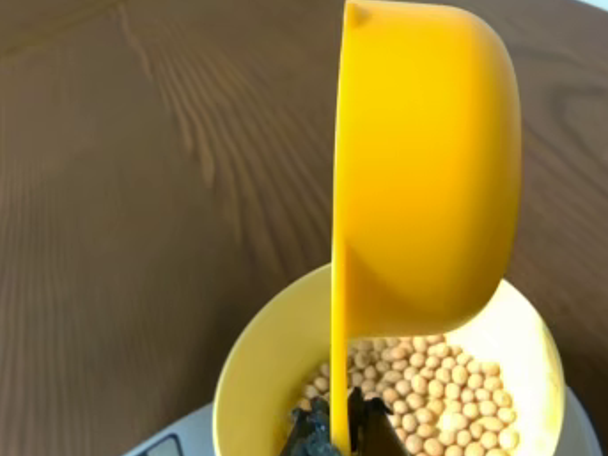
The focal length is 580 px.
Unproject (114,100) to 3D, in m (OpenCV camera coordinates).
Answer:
(-0.196, -0.132, 0.609)

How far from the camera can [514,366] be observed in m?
0.211

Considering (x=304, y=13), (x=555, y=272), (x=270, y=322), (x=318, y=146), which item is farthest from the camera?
(x=304, y=13)

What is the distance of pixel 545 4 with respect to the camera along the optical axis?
0.500m

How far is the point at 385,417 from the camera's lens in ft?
0.278

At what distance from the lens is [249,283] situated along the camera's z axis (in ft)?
1.189

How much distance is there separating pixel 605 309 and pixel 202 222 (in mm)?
267

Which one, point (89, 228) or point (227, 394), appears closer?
point (227, 394)

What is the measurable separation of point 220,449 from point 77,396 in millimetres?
182

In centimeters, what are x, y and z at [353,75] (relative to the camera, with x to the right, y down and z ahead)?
(0.8, -2.5, 9.4)

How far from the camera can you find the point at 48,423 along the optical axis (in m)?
0.330

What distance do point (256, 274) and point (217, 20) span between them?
0.424 m

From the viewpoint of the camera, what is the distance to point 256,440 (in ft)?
0.694

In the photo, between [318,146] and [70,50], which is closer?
[318,146]

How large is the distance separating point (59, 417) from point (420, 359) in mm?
219

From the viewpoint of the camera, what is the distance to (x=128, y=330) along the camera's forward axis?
36.5 cm

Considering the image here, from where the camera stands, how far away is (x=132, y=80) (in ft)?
2.061

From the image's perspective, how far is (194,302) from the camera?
365 millimetres

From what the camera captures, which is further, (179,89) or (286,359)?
(179,89)

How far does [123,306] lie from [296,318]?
0.609 ft

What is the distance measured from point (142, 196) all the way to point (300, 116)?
14.4 centimetres

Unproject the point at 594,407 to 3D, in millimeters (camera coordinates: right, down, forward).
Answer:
(128, 79, 246)

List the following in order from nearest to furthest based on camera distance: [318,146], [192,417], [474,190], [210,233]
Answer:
[474,190] → [192,417] → [210,233] → [318,146]
